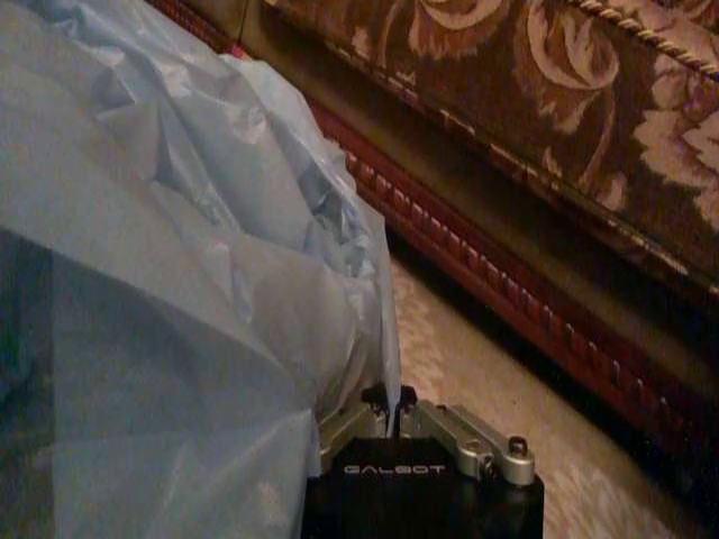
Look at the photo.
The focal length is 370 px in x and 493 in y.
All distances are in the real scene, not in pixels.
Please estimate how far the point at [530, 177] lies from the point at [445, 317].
283 mm

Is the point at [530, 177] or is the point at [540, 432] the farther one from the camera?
The point at [540, 432]

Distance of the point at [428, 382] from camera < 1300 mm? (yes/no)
Yes

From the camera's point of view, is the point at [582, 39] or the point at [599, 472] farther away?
The point at [599, 472]

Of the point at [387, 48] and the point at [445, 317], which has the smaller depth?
The point at [387, 48]

